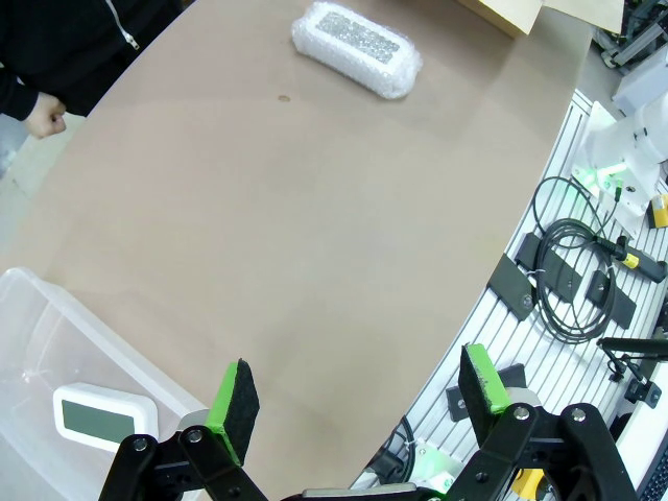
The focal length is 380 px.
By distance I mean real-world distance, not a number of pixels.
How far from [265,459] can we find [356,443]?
0.116m

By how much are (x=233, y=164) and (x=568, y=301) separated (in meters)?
0.626

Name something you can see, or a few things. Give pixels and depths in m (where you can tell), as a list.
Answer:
- clear plastic bin (30, 335)
- bare white clock (100, 415): 0.360 m

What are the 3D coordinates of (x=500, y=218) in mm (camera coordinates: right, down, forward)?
(227, -49, 478)

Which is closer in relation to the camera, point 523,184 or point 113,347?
point 113,347

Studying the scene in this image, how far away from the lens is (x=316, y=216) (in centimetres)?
45.8

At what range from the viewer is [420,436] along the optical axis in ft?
1.888

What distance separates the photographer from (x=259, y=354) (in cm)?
43.4

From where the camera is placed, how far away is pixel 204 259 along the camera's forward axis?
44.1 centimetres

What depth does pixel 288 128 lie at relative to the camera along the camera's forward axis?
0.467 meters

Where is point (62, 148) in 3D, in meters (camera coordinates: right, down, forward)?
(-1.162, -0.455, 1.281)

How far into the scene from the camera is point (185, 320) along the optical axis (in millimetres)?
431

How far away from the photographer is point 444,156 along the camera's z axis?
0.480m

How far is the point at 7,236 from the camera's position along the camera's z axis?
1219mm

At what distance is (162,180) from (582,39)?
789 millimetres

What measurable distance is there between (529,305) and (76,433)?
723 mm

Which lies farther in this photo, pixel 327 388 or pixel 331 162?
pixel 331 162

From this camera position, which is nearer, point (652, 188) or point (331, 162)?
point (331, 162)
